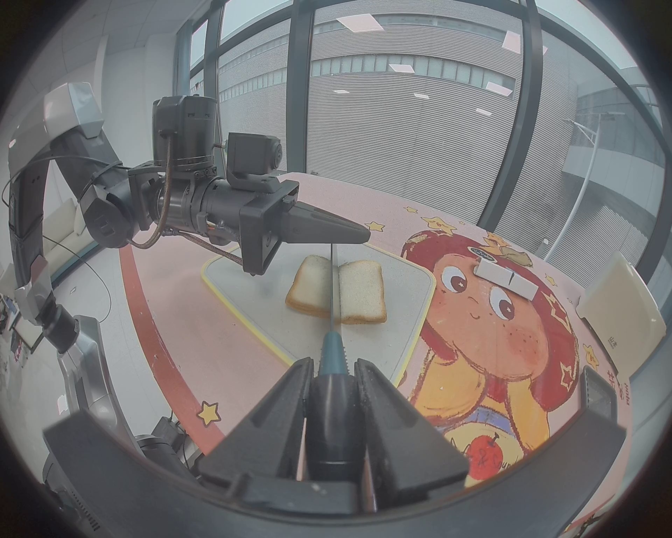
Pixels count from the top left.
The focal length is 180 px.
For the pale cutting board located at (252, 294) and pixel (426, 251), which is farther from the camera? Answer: pixel (426, 251)
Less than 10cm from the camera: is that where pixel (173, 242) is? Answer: nope
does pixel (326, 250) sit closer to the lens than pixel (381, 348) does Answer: nope
